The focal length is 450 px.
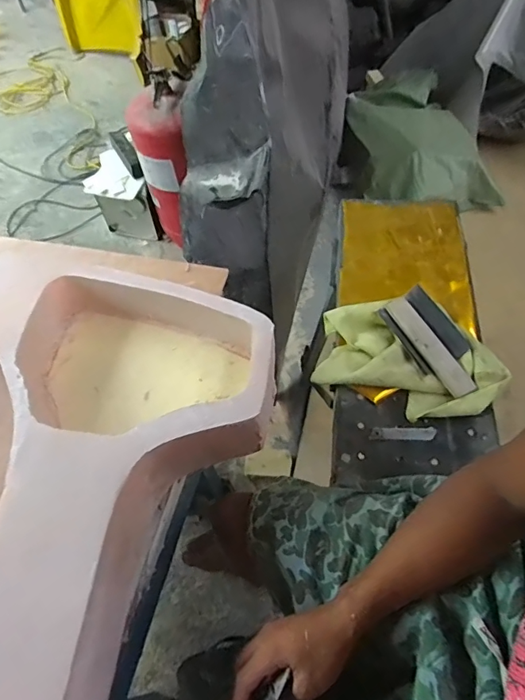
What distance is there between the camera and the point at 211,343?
0.682 m

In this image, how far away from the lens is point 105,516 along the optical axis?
0.482 metres

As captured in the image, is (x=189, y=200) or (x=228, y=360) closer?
(x=228, y=360)

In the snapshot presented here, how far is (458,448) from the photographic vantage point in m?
0.690

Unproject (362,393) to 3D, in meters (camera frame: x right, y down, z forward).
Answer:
(0.163, 0.071, 0.746)

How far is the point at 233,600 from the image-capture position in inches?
46.37

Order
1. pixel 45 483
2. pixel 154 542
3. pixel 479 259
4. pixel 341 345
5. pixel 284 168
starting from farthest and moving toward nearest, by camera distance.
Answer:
pixel 479 259
pixel 284 168
pixel 341 345
pixel 154 542
pixel 45 483

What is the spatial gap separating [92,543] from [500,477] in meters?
0.406

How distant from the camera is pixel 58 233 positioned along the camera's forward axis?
204.6 cm

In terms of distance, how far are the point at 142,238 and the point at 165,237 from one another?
0.319 feet

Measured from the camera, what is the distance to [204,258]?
100.5cm

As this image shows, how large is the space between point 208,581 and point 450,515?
920mm

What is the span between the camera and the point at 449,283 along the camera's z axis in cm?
85.8

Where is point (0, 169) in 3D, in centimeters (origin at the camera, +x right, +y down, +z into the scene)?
(-129.4, -89.3, 225.0)

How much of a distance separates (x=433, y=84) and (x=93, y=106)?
1.753 m

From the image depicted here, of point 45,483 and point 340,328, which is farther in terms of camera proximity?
point 340,328

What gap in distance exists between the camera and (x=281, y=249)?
141.0cm

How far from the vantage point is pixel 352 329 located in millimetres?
792

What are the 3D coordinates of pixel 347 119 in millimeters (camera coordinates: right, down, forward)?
(367, -990, 1957)

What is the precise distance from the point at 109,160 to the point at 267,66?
3.060 feet

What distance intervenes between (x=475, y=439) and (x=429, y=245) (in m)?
0.406

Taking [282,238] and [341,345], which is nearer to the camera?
[341,345]

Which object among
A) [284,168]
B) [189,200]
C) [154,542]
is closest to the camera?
[154,542]
